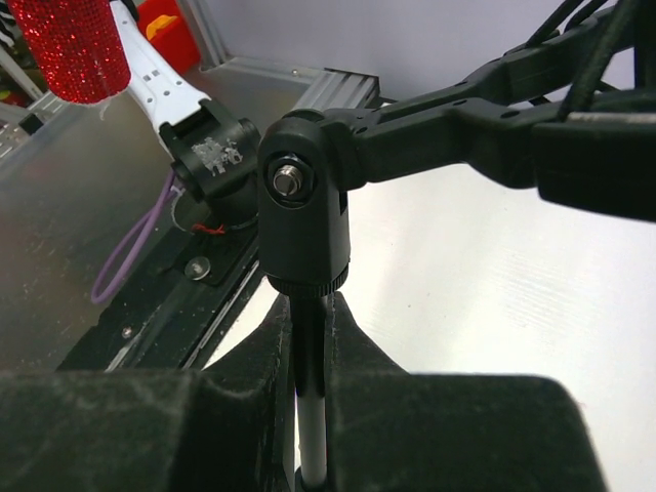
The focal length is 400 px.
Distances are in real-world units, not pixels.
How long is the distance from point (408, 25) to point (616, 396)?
472 mm

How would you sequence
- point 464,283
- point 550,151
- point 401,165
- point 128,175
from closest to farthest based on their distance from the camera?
point 550,151, point 401,165, point 464,283, point 128,175

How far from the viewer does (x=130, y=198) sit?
549 millimetres

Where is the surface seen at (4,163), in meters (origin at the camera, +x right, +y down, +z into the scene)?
(-0.530, -0.138, 0.646)

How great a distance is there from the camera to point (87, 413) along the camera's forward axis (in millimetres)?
32

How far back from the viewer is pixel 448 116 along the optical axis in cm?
8.7

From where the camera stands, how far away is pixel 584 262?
1.286 ft

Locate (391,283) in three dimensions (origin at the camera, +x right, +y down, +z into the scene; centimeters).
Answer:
(6.2, 3.6, 41.6)

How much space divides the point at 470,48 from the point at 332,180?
1.651ft

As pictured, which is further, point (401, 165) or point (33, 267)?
point (33, 267)

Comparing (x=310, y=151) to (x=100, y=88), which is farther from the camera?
(x=100, y=88)

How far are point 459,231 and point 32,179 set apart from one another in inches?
24.75

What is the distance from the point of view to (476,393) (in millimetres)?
33

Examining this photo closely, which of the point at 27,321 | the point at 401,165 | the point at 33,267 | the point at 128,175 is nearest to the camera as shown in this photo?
the point at 401,165

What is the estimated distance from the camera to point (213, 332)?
423mm

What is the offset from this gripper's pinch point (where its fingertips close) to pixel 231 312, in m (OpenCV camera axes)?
(-0.101, 0.049, 0.283)

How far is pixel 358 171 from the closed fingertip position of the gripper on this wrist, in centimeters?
6.6

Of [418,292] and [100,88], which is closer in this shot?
[100,88]

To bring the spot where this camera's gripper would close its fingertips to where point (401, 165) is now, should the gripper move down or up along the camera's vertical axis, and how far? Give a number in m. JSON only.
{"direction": "up", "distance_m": 0.039}

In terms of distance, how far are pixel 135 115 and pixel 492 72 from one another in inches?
26.72

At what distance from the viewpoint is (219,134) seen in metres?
0.38

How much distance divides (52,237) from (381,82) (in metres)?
0.52

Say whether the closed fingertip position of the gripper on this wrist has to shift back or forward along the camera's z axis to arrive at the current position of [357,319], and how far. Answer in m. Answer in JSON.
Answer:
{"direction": "forward", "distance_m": 0.251}

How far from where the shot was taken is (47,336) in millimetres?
448

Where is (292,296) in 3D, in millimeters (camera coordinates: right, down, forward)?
(-10, 12, 104)

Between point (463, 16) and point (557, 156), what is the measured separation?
49.5 centimetres

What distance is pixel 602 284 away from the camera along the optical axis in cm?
37.8
